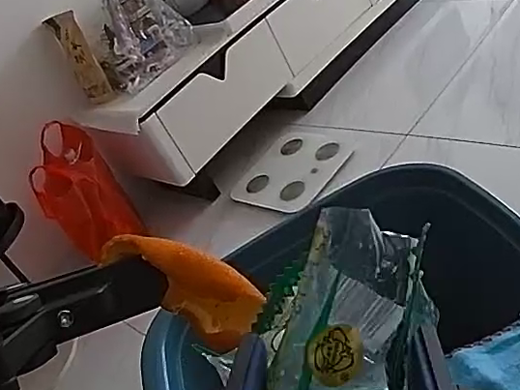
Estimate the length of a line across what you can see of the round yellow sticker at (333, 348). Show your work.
Real size: about 1.2 cm
Edge pixels: (326, 327), (345, 382)
Size in pixels = sqrt((345 - 326)^2 + (382 - 327)^2) = 58 px
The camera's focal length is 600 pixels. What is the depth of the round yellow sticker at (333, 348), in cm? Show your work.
Distance = focal length * real size / size in pixels = 600 * 1.2 / 58 = 12.4 cm
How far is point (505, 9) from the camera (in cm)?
187.2
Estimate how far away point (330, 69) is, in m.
1.874
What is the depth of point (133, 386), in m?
1.221
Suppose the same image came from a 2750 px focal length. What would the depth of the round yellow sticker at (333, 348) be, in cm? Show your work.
Distance = focal length * real size / size in pixels = 2750 * 1.2 / 58 = 56.9 cm
